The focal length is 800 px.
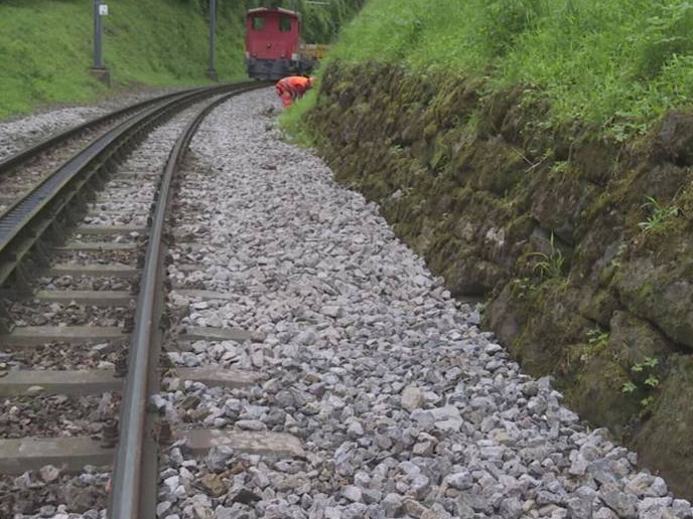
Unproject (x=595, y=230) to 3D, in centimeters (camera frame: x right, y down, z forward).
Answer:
(139, -16, 441)

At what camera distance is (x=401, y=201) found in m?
7.66

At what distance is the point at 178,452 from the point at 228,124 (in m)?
14.9

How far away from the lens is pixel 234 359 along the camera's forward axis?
4.57 metres

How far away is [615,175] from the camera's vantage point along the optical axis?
4.38 metres

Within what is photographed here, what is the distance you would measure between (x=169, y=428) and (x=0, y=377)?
132 centimetres

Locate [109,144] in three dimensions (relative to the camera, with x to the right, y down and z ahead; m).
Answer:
(-3.55, -1.73, 12.14)

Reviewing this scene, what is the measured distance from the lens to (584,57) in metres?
5.59

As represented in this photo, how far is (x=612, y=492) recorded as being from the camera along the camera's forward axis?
3117 mm

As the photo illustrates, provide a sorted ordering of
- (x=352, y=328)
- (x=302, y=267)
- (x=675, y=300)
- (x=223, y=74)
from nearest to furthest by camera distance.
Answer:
(x=675, y=300) < (x=352, y=328) < (x=302, y=267) < (x=223, y=74)

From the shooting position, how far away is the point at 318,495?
10.5ft

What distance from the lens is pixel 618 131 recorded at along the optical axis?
4450 millimetres

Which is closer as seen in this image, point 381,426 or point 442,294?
point 381,426

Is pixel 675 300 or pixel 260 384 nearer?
pixel 675 300

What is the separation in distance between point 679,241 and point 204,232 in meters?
4.79

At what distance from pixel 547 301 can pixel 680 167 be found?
3.46ft

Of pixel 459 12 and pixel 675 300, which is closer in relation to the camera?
pixel 675 300

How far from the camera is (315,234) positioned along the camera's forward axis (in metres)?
7.51

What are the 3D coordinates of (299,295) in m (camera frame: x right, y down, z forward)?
(-0.34, 0.26, 5.76)

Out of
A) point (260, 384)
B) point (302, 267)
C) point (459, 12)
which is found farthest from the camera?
point (459, 12)

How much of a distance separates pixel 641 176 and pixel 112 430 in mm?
2889

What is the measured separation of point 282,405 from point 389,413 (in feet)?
1.77

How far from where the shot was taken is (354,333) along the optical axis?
16.5ft
